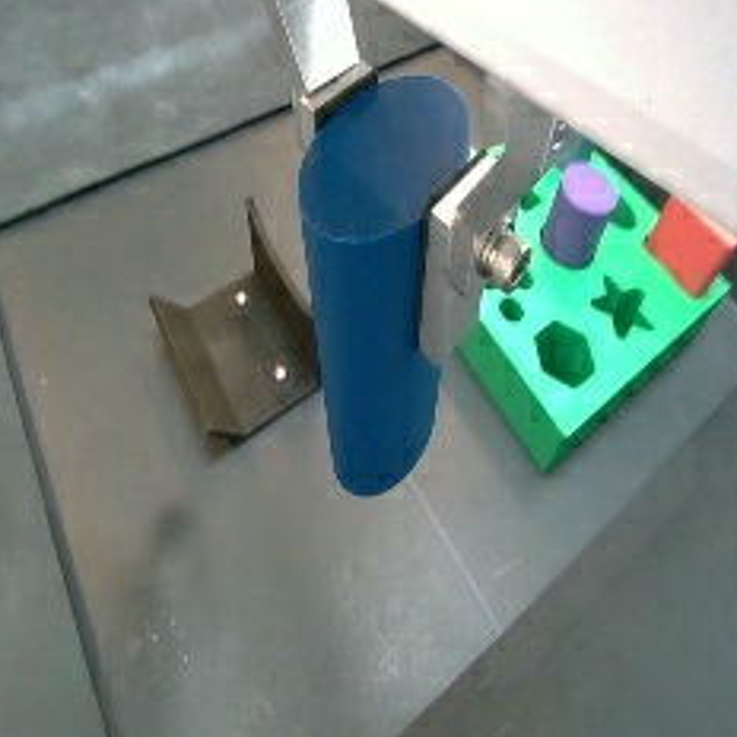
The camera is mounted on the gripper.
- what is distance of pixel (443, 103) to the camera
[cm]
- That's 12.5 cm.
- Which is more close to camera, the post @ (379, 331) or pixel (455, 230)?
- Pretty sure it's pixel (455, 230).
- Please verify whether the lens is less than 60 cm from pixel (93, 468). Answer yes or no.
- yes
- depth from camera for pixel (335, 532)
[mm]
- Estimated at 387 mm.
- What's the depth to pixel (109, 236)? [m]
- Looks like 0.506 m.
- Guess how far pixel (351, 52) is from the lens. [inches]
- Depth: 5.1 in.
